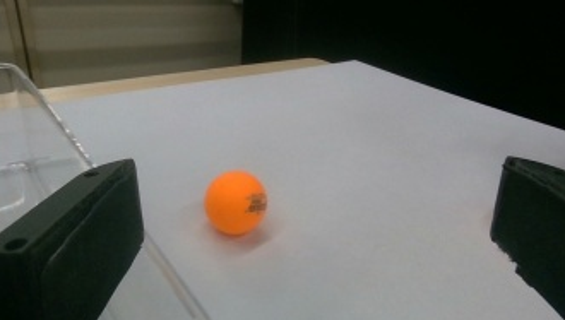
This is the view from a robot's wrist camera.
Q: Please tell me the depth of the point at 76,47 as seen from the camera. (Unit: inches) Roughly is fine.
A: 53 in.
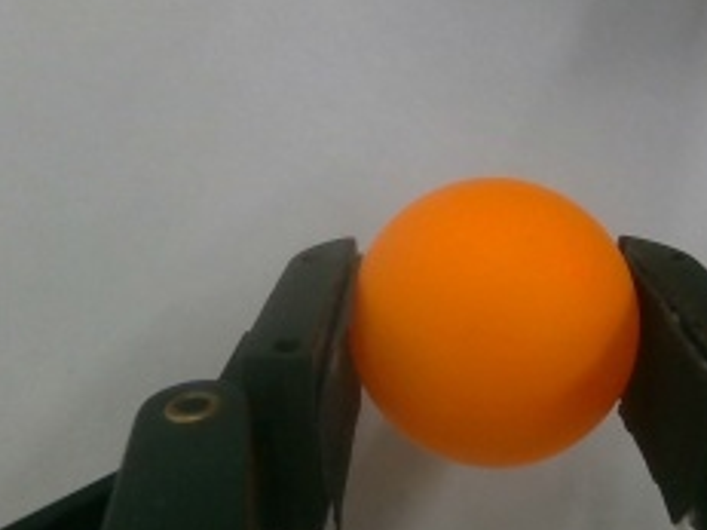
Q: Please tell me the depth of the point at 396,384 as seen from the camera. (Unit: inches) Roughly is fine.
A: 3 in.
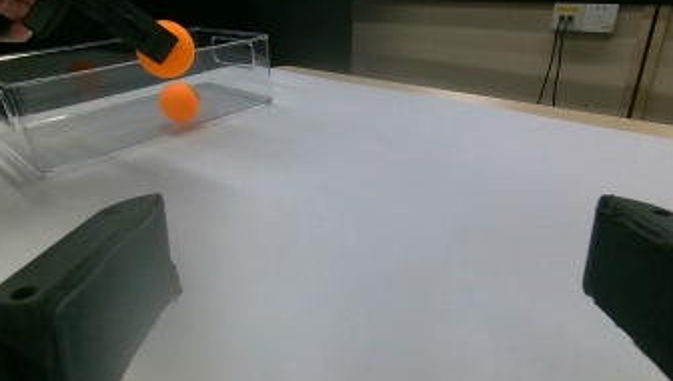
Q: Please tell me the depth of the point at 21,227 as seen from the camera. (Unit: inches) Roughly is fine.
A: 11 in.
